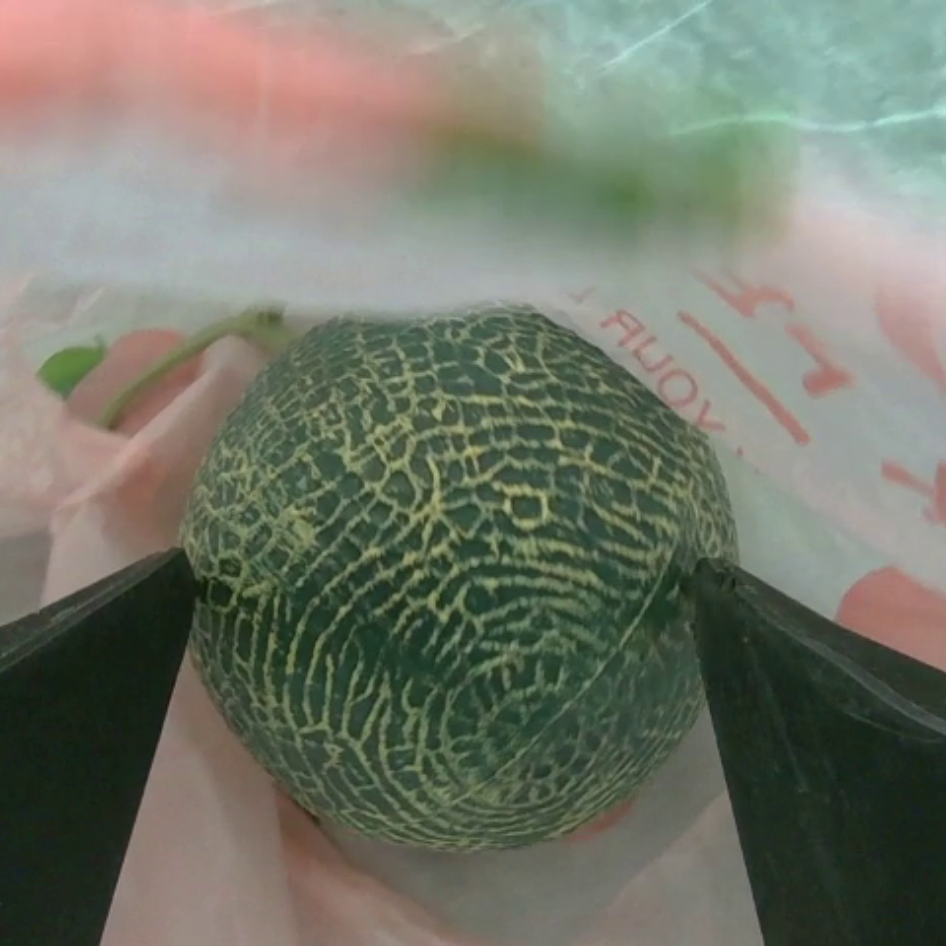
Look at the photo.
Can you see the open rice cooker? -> No.
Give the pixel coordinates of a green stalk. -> 184,353
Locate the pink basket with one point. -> No pink basket visible.
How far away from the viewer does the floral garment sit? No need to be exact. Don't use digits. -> Not in frame.
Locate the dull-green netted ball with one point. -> 456,562
